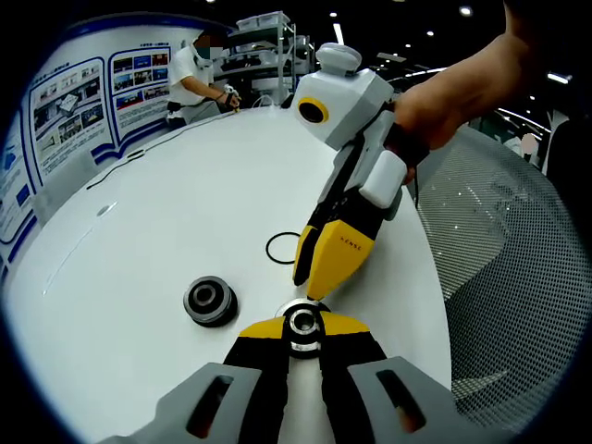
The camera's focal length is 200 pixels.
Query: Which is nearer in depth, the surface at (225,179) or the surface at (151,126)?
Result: the surface at (225,179)
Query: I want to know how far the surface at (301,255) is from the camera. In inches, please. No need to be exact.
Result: 6 in
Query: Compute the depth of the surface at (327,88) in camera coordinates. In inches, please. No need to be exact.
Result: 4 in
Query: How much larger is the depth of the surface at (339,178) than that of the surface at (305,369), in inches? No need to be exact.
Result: 2 in
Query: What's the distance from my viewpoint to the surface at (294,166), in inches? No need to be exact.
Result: 14 in
